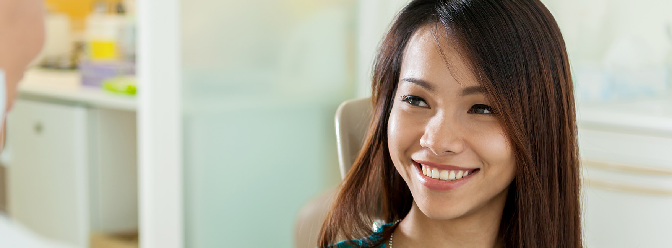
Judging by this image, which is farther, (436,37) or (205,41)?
(205,41)

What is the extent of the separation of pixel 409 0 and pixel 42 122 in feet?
5.67

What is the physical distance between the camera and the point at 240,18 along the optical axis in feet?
6.56

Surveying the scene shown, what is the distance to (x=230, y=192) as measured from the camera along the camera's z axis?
6.75 ft

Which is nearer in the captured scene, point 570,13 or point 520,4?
point 520,4

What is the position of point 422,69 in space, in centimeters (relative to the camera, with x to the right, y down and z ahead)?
(11, -7, 82)

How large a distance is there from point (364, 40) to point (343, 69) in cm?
14

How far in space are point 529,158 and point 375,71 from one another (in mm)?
264

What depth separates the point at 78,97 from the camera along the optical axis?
7.30 ft

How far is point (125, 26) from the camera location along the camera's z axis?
2598 millimetres

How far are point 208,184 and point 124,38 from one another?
3.03ft

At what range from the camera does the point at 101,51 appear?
102 inches

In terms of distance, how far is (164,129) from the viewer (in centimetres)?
183

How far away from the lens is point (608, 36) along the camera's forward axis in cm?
239

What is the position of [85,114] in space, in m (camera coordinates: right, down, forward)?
(-0.88, -0.03, 2.25)

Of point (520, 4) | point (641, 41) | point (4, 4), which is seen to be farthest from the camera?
point (641, 41)

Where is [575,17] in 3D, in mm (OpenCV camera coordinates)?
(903, -402, 2415)

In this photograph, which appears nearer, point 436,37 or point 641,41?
point 436,37

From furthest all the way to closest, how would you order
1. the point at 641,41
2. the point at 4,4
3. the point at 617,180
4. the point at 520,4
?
the point at 641,41
the point at 617,180
the point at 4,4
the point at 520,4

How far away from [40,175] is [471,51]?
6.30 ft

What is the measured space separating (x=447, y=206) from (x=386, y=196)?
0.21 meters

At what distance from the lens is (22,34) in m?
1.53

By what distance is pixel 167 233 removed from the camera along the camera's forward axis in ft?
6.18
